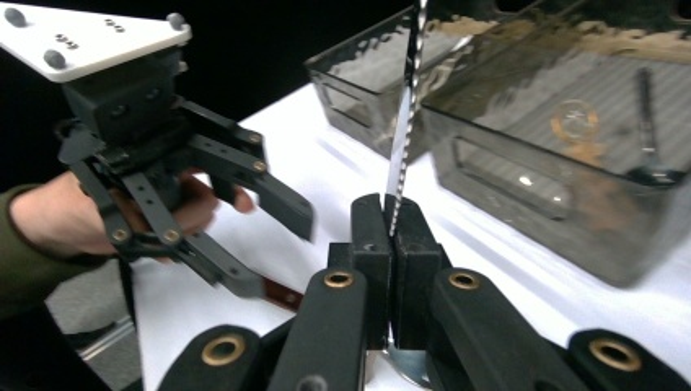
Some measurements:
1. Camera distance of pixel (85, 48), in mm? No need to be exact.
158 millimeters
2. how far pixel (590, 232) from pixel (374, 246)
In mm, please. No need to be exact.
161 millimeters
3. I'd like to know the distance between pixel (158, 181) and pixel (624, 310). In mm, please. No need to be exact.
263 millimeters
4. Of pixel (416, 139) and pixel (184, 160), which lies nearer to the camera?
pixel (184, 160)
